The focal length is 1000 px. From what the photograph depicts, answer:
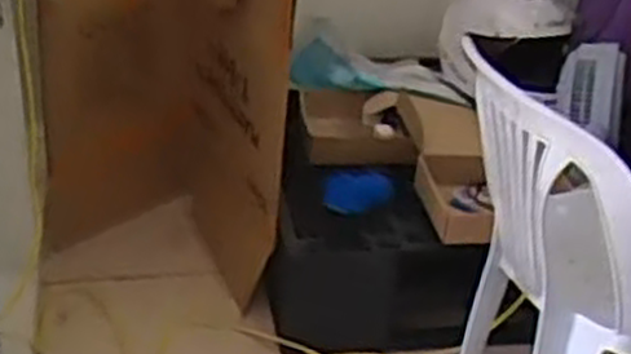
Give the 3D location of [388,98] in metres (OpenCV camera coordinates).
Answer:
(0.157, -0.171, 2.211)

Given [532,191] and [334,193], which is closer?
[532,191]

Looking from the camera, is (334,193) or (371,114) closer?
(334,193)

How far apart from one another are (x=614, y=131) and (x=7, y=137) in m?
1.238

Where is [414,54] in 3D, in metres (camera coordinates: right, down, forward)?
(0.252, -0.315, 2.612)

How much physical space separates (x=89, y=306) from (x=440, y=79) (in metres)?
0.977

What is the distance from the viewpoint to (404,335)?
2.146 m

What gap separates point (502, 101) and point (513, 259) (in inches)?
12.60

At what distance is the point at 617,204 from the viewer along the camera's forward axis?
1368 mm

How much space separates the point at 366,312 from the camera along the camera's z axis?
82.39 inches

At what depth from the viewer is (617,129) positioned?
7.078 ft

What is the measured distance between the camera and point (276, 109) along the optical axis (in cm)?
184.5

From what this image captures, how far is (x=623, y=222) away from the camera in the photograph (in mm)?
1385

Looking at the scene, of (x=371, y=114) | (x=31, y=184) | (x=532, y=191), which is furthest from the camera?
(x=371, y=114)

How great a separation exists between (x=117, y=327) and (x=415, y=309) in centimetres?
62.0

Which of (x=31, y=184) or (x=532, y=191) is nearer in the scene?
(x=532, y=191)

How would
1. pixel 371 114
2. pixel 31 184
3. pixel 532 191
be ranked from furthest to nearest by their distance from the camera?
pixel 371 114, pixel 31 184, pixel 532 191

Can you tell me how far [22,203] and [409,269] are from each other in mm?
755

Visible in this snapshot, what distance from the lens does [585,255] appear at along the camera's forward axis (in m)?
1.701

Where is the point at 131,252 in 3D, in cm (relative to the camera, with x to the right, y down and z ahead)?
(-40.2, 16.6, 217.1)

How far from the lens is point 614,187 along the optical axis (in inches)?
53.17

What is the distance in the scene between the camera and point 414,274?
199.1 cm

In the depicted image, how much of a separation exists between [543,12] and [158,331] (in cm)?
112.5
